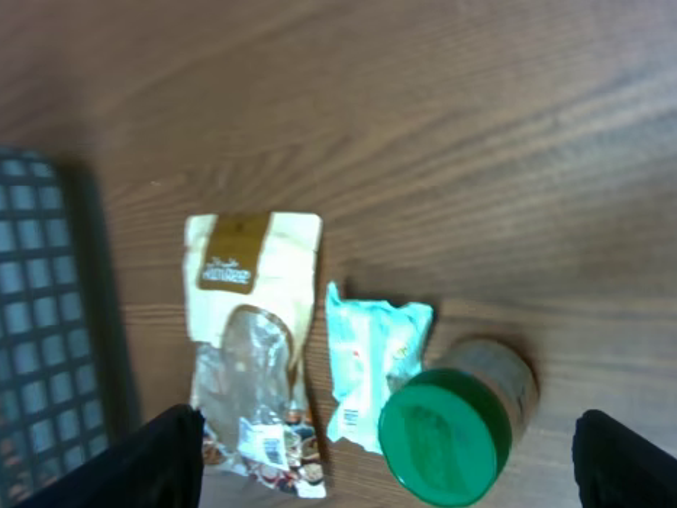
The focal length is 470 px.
Prompt: A curtain drawn sideways across the camera's view hides the green lid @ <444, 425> sooner than the packet @ <251, 253>. Was it drawn from the left or right?
Response: right

Prompt: If the green lid were shoved straight away from the packet @ <251, 253>, which way would it slide in the camera's view, left or right?
Response: right

Prompt: In a camera frame with z pointing forward, is the z-offset from the packet @ <251, 253> to the green lid positive or negative?
Response: negative

